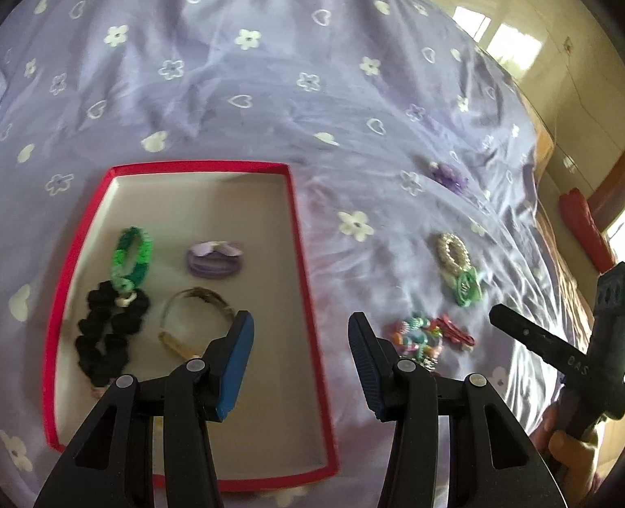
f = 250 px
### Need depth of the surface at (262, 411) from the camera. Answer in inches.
5.9in.

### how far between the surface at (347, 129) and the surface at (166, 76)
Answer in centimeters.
31.8cm.

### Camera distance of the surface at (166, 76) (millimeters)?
279mm.

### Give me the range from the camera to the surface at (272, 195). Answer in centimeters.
26.2cm.

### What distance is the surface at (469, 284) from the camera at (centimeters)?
27.0cm.

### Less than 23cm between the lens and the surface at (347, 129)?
Nope.

